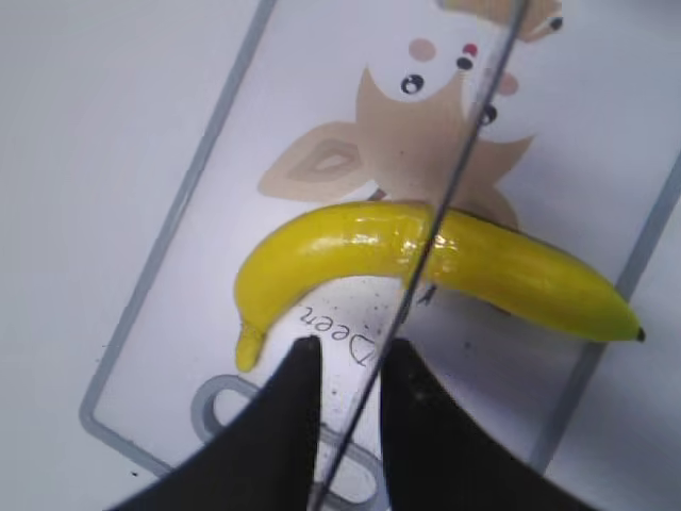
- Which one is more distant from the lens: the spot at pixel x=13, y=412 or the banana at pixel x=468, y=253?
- It's the spot at pixel x=13, y=412.
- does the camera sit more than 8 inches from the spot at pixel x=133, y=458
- yep
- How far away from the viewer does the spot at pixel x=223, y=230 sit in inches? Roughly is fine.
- Close to 11 inches.
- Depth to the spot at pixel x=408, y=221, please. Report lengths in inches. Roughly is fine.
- About 9 inches from the camera.
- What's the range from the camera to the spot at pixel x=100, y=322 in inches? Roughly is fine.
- The spot at pixel x=100, y=322 sits about 11 inches away.
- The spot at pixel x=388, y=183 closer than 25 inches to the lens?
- yep
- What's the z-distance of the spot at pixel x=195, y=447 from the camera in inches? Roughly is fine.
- About 11 inches.
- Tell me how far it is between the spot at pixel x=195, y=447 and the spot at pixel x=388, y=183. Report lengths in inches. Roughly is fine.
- I get 7 inches.
